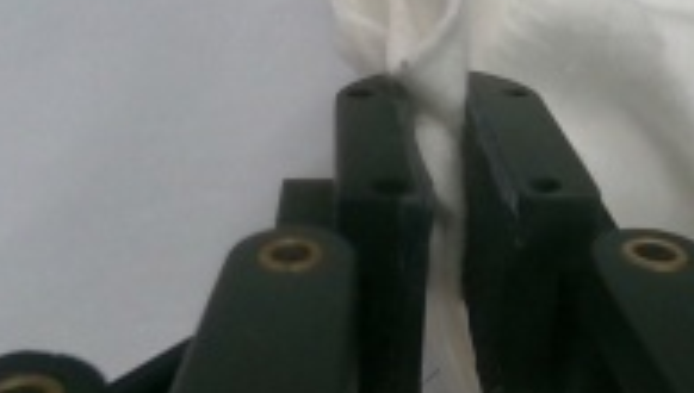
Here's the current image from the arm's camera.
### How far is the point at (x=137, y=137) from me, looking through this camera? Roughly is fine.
144 millimetres

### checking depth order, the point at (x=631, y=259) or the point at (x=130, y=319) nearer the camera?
The point at (x=631, y=259)

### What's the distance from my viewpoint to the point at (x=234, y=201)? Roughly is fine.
140 millimetres

